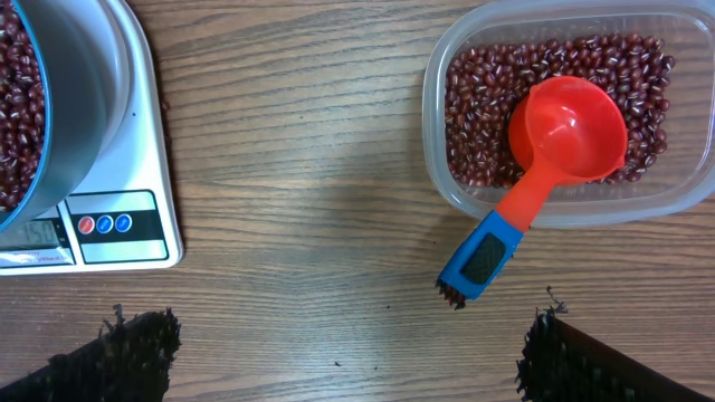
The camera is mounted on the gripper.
the scale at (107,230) L/R of the gripper: Left
the orange scoop lateral offset from the gripper axis: 13.0 cm right
TCP centering move for the blue bowl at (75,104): 14.2 cm left / 4.0 cm up
the orange scoop offset above or below gripper aim (wrist camera): 2.0 cm up
end effector lateral offset to the display at (36,235): 23.8 cm left
